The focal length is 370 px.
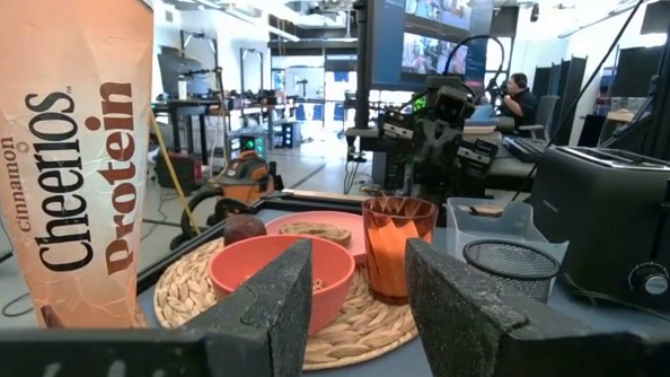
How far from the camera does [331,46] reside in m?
5.388

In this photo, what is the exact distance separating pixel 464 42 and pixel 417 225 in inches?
41.01

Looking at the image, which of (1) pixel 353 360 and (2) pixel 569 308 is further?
(2) pixel 569 308

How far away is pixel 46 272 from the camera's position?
0.120 meters

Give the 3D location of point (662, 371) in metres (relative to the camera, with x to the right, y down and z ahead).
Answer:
(0.032, 0.018, 0.035)

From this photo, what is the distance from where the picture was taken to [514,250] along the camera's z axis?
405 millimetres

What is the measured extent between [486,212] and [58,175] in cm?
64.3

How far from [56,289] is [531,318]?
144 millimetres

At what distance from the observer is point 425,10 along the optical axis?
112.3cm

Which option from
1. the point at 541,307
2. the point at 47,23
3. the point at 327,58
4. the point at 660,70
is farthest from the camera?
the point at 327,58

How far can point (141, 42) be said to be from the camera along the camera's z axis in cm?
12.7

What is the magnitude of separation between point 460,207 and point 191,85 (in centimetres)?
421.0

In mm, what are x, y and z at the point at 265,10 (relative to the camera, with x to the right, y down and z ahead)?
(-1003, -2560, 5268)

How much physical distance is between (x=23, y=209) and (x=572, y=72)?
6194mm

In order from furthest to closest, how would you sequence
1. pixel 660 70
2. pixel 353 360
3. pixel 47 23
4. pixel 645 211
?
1. pixel 660 70
2. pixel 645 211
3. pixel 353 360
4. pixel 47 23

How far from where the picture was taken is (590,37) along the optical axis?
202.24 inches

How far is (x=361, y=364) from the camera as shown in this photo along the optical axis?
1.135ft

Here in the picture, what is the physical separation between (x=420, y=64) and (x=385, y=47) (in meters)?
0.169

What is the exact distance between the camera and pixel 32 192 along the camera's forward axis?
0.368 feet

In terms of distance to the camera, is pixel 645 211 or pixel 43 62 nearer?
pixel 43 62

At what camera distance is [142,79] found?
0.129 meters

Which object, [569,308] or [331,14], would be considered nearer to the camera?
[569,308]

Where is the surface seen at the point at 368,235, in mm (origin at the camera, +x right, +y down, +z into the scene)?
(39, 55, 427)
